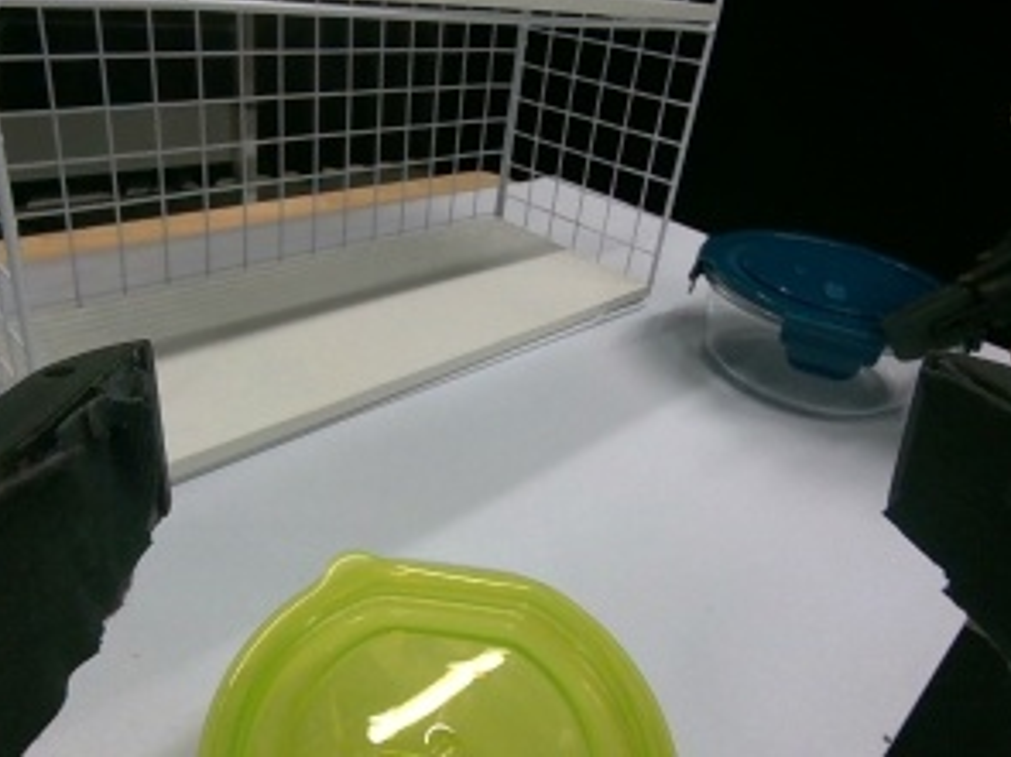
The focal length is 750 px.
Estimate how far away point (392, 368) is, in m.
0.394
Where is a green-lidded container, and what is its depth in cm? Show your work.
Location: (440, 666)
Endpoints: (238, 654), (628, 654)
Span in pixels = 628 - 238 = 390 px
Real span: about 9.9 cm
Distance = focal length * real span / span in pixels = 750 * 9.9 / 390 = 19.0 cm
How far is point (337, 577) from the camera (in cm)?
20.3
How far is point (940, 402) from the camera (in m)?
0.083
